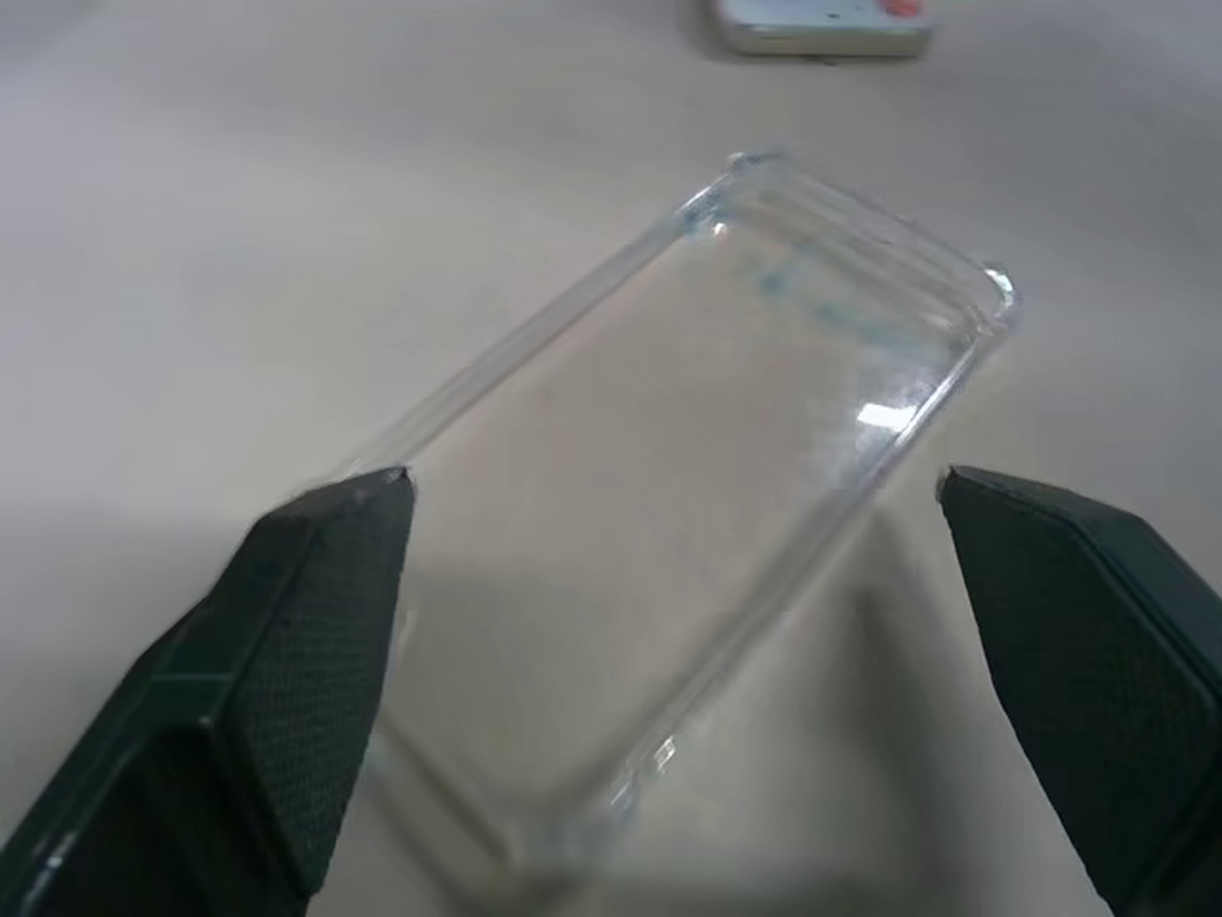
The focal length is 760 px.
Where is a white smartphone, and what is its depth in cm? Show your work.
Location: (795, 37)
Opposite edges: (720, 28), (930, 28)
Size in the image = 930 − 720 = 210 px
Physical size ≈ 5.2 cm
Distance = focal length × physical size / size in the image = 760 × 5.2 / 210 = 18.8 cm
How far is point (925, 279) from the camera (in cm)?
14.3
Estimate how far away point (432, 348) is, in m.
0.125
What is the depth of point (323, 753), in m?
0.069
